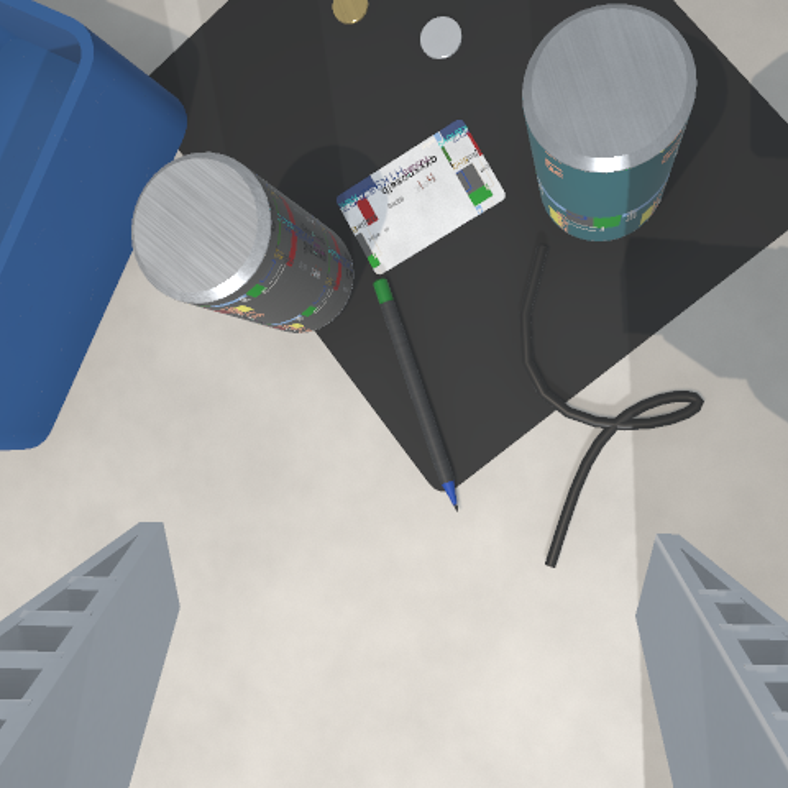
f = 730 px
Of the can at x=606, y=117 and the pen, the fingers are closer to the can.
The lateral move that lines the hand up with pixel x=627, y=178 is 82 mm right.
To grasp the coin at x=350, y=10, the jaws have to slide left.
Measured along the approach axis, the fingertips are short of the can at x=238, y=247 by 226 mm.
